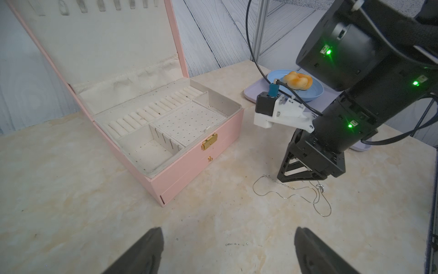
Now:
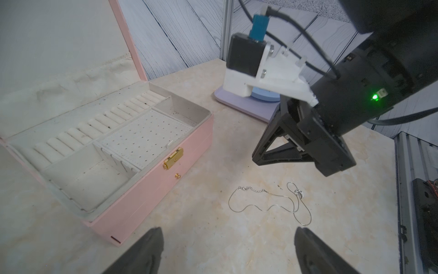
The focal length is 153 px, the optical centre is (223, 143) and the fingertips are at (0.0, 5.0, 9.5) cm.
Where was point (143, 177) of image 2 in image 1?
[186, 153]
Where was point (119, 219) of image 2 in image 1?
[166, 183]
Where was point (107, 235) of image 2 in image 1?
[157, 194]
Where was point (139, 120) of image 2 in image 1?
[182, 109]
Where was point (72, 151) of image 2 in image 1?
[134, 129]
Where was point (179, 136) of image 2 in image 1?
[215, 123]
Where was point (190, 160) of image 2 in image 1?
[221, 147]
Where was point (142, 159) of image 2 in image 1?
[185, 139]
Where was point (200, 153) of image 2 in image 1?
[229, 142]
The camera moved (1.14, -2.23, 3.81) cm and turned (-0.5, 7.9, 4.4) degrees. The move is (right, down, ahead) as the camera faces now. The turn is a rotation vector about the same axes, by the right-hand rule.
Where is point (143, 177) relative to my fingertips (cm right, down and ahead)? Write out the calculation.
Match in image 1: (186, 153)
Lens distortion: small
Corrected for the turn = (186, 153) rotated by (0.5, -7.9, -4.4) degrees = (164, 156)
Parallax in x = 164 - 143 = 21 px
Pixels from centre = 164 - 223 = -59 px
Depth = (focal length * move right - pixels from centre * move ahead) / parallax = (153 * 1.14 - (-59) * 3.81) / 21 = (174.42 - (-224.79)) / 21 = 399.21 / 21 = 19.0 cm
Right of the camera ~ -9.9 cm
Down from the camera ~ 4.0 cm
Offset = (right, down, depth) - fingertips = (-9.9, 4.0, 19.0) - (0.0, 5.0, 9.5) = (-9.9, -1.0, 9.5) cm
Between the fingers? no
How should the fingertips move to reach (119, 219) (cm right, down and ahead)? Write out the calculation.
Match in image 1: (166, 183)
Lens distortion: small, but non-square pixels can throw off triangulation
Estimated depth ~ 17.4 cm
Right of the camera ~ -11.9 cm
Down from the camera ~ 8.0 cm
Offset = (right, down, depth) - fingertips = (-11.9, 8.0, 17.4) - (0.0, 5.0, 9.5) = (-11.9, 3.0, 7.9) cm
Between the fingers? no
